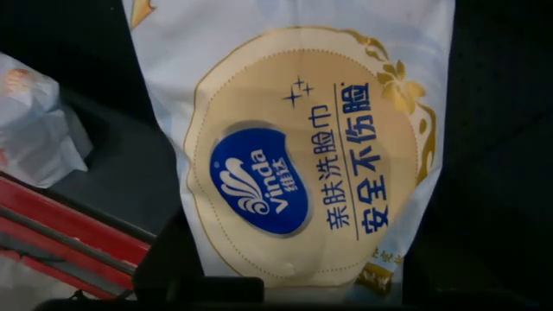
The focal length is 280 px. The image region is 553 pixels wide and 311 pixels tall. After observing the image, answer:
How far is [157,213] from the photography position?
33.3 cm

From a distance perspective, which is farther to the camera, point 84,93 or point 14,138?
point 84,93

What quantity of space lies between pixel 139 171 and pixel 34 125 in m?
0.119

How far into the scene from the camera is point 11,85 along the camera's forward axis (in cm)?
24.8

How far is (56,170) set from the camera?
30.8 centimetres

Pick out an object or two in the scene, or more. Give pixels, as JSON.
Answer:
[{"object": "pack", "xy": [294, 155]}]

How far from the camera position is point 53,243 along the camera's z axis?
1.026ft

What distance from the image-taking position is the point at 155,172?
1.170 feet

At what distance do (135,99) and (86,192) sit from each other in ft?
0.446

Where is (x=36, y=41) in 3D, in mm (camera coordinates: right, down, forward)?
(-318, -152, 370)

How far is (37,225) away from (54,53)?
8.91 inches

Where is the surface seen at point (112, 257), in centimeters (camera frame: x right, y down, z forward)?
(-18.2, 11.4, 31.3)

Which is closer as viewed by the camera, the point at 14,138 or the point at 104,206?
the point at 14,138

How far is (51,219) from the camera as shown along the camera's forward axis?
1.024 feet

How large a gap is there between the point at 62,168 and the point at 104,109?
0.101m

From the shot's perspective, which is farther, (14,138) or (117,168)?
(117,168)

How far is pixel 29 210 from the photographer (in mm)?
312

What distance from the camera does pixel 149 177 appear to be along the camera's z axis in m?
0.351
